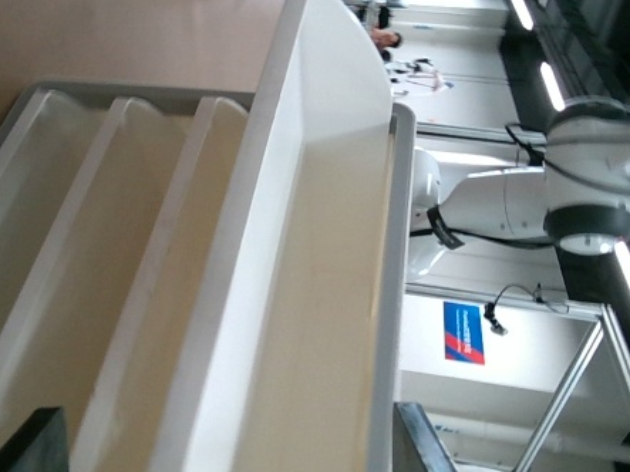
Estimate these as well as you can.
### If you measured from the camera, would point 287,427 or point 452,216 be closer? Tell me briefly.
In the depth comparison of point 287,427 and point 452,216, the closer one is point 287,427.

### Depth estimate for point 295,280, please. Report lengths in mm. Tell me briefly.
The estimated depth of point 295,280 from the camera is 325 mm.

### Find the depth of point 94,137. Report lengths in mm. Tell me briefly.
Point 94,137 lies at roughly 393 mm from the camera.

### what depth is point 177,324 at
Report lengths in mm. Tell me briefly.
The camera sees point 177,324 at a depth of 316 mm.

